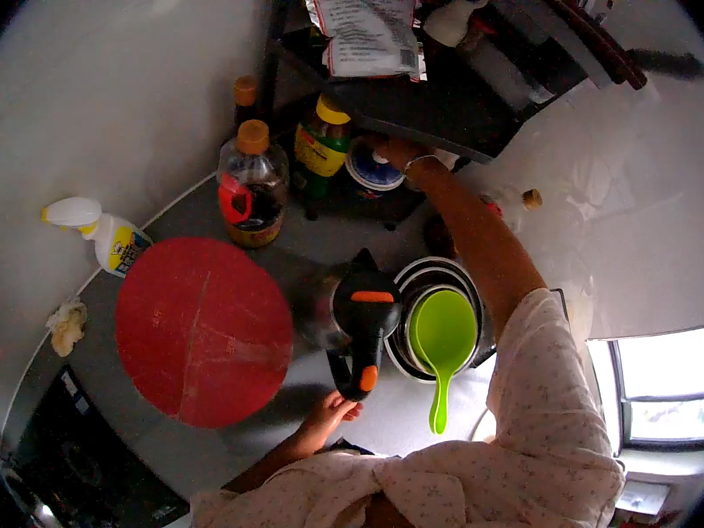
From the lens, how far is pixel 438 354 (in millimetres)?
537

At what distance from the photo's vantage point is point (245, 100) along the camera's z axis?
320mm

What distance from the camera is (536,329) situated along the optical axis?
206 mm

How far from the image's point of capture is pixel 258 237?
0.436m

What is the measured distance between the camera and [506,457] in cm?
15.4

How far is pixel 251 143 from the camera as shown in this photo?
0.831 ft

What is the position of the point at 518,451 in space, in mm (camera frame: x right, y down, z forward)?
(136, 154, 150)

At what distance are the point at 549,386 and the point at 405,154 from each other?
34.3 centimetres

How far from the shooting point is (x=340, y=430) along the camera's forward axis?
501 millimetres

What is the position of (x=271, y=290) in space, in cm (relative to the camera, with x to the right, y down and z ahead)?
(-11.7, 3.9, 38.3)

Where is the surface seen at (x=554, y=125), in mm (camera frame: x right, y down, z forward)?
(697, -473, 643)

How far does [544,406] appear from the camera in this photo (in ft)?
0.521

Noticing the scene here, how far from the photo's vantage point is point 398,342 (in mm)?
499
